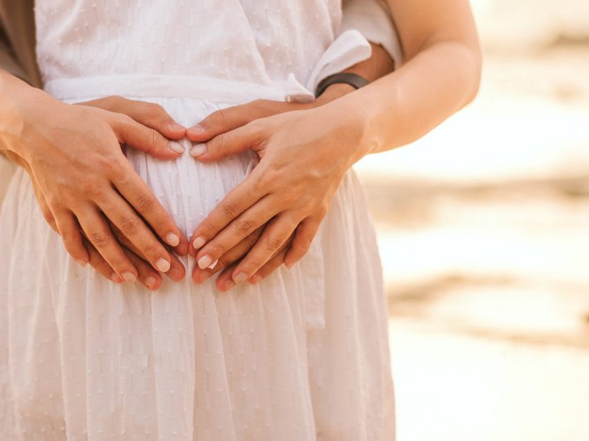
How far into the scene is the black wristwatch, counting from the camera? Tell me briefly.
Approximately 1.46 meters.
